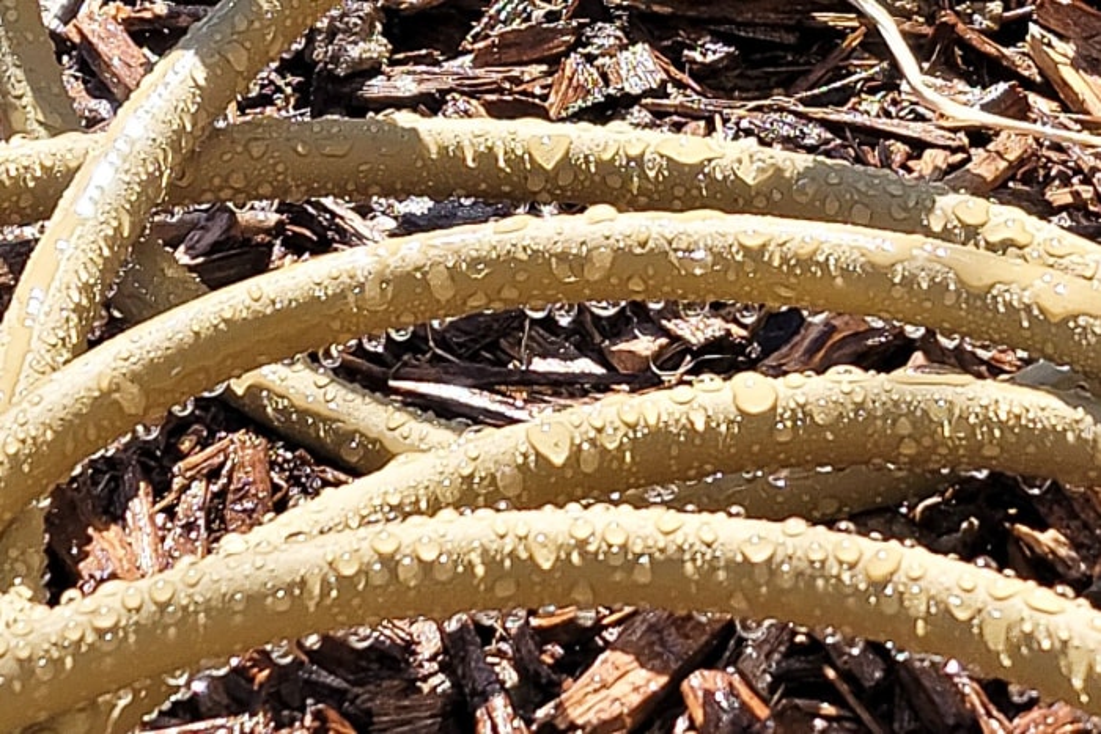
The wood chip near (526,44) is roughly 1 cm across.
